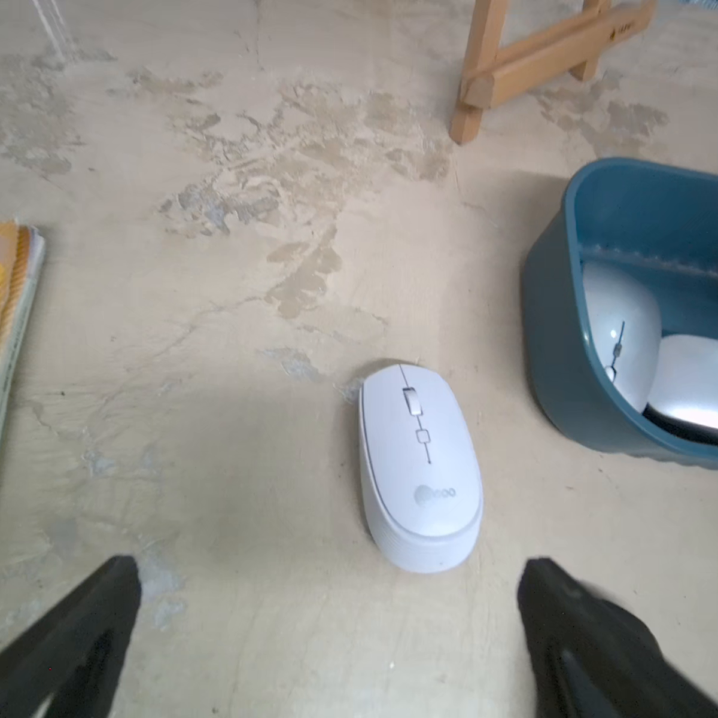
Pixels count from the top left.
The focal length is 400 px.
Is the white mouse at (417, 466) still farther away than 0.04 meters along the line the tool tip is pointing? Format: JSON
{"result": true}
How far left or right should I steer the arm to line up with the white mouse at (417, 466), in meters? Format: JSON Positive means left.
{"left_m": -0.040}
